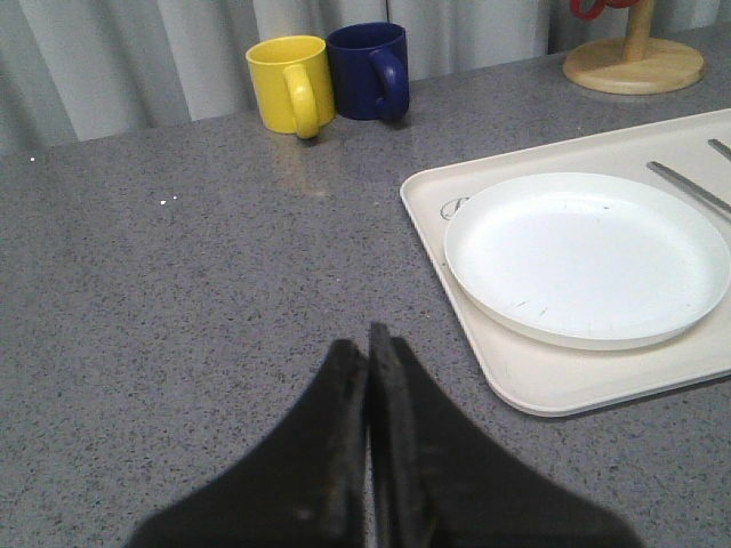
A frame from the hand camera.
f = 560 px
<question>Please compare the spot at pixel <176, 152> and the spot at pixel <431, 249> and say which is nearer to the camera.</question>
<answer>The spot at pixel <431, 249></answer>
<question>Is the spot at pixel <353, 526> or the spot at pixel <615, 140> the nearer one?</question>
<answer>The spot at pixel <353, 526></answer>
<question>Where along the depth axis is the spot at pixel <315, 315>, counting from the camera?</question>
<answer>Roughly 395 millimetres</answer>
<question>Any idea how far the spot at pixel <427, 488> is from the spot at pixel <685, 338>?</question>
<answer>Roughly 335 millimetres</answer>
<question>Guess how far the spot at pixel <427, 488> is from the lens.</question>
<answer>Roughly 67 millimetres</answer>
<question>Could you tell me how far apart the spot at pixel <176, 152> and the spot at pixel <431, 249> really are?</question>
<answer>Roughly 345 millimetres</answer>
<question>From where this photo was taken, how far away is the spot at pixel <685, 338>?</question>
<answer>Roughly 344 millimetres</answer>
